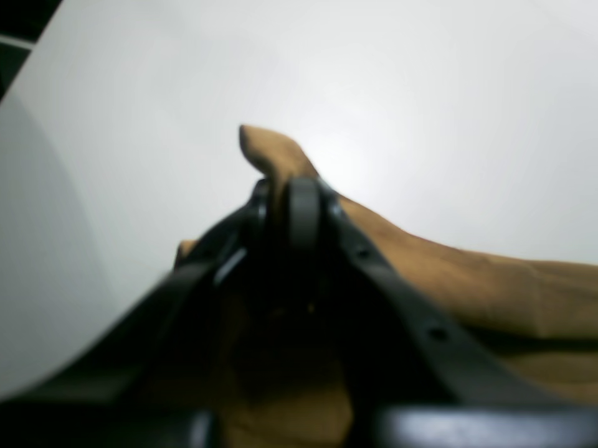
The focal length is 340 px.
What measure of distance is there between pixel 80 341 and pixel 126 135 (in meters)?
0.137

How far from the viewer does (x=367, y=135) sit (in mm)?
265

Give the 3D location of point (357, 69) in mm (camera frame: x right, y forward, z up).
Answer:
(48, 286, 130)

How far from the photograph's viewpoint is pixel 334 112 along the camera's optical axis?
26.8 centimetres

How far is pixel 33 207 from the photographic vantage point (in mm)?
206

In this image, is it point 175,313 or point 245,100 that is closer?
point 175,313

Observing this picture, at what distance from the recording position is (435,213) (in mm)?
252

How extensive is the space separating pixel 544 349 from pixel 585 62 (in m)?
0.300

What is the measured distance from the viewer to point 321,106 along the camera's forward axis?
0.267 meters

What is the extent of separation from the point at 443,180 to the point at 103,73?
0.269 m

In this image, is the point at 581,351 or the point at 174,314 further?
the point at 581,351

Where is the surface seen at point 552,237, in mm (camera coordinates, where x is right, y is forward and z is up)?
(191, 261, -10)

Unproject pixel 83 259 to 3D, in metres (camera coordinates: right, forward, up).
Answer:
(-0.131, 0.200, -0.022)

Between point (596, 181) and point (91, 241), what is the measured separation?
386mm

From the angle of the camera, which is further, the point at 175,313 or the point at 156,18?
the point at 156,18

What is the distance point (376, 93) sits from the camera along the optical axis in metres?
0.281

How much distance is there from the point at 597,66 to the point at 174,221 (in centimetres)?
41.9

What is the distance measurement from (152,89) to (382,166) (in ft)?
0.594

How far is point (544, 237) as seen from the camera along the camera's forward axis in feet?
0.855

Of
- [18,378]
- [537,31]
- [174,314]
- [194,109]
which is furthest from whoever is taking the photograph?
[537,31]

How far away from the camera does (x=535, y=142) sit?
29.0cm

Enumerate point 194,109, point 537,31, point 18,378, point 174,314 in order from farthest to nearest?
point 537,31
point 194,109
point 18,378
point 174,314

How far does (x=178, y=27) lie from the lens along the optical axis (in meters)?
0.273
